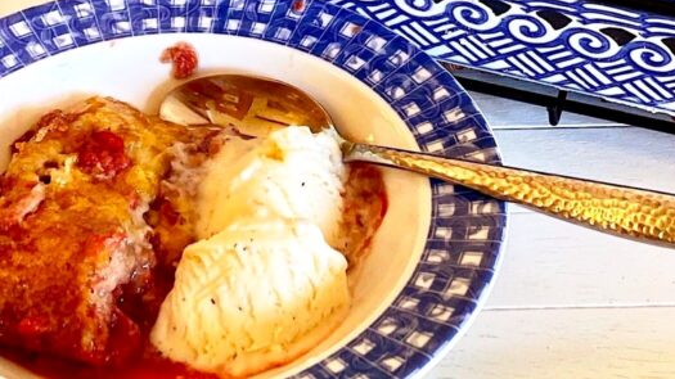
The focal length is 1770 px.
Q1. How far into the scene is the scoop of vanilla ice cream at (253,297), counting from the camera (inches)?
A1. 21.2 in

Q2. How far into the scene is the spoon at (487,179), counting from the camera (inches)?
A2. 21.8 in

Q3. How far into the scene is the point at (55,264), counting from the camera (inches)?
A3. 21.4 in

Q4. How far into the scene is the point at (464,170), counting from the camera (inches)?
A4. 21.9 in

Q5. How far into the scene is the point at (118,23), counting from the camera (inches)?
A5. 24.1 in

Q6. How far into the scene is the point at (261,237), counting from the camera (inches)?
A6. 21.5 in

